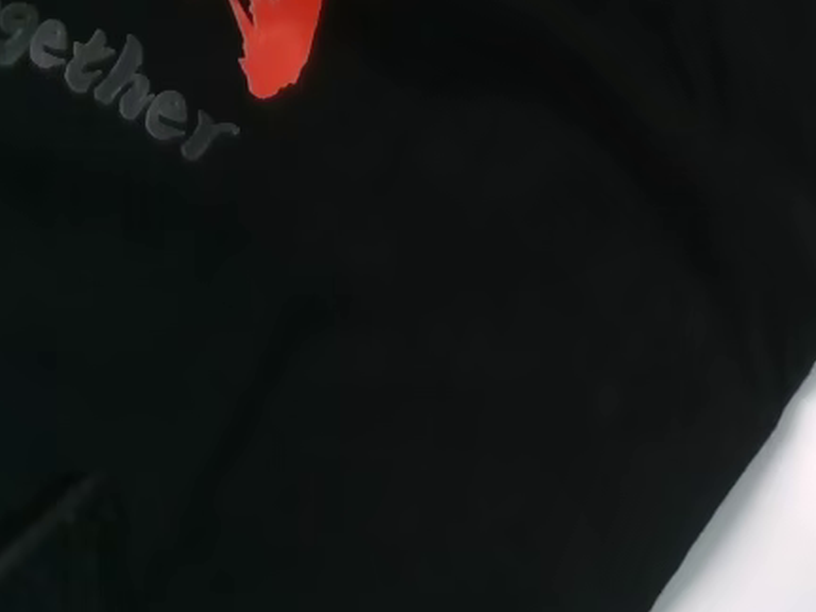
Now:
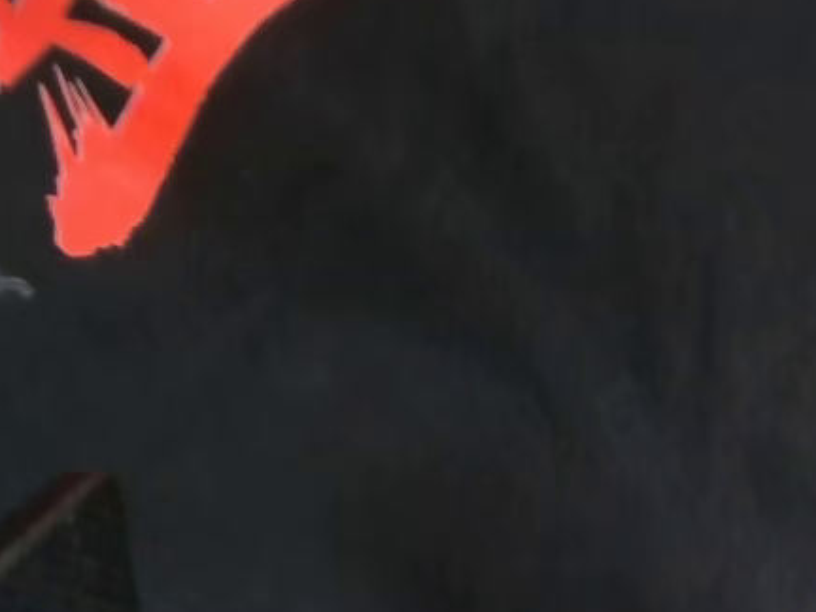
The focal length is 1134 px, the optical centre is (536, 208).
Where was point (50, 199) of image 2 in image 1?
[240, 61]
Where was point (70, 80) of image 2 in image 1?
out of view
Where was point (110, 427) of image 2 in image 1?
[309, 222]
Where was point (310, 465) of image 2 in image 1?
[461, 217]
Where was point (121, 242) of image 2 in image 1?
[295, 80]
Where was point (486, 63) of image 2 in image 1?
out of view
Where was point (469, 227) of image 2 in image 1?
[542, 3]
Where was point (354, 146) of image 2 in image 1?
out of view
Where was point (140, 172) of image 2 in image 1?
[301, 19]
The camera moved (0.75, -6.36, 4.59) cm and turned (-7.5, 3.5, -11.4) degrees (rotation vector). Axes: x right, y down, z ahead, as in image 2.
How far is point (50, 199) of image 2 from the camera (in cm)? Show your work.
In image 1: (240, 61)
Lens distortion: small
Corrected for the turn = (240, 61) rotated by (7.5, -3.5, 11.4) degrees = (207, -163)
Shift in y = -163 - 199 = -362 px
Pixels from centre = -163 - 208 = -371 px
Depth = (focal length * move down - pixels from centre * move ahead) / shift = (1134 * (-6.36) - (-371) * 4.59) / (-362) = (-7212.24 - (-1702.89)) / (-362) = -5509.35 / (-362) = 15.2 cm
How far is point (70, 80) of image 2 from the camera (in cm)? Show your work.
In image 1: out of view, so can't triangulate
Depth ~ 14.6 cm
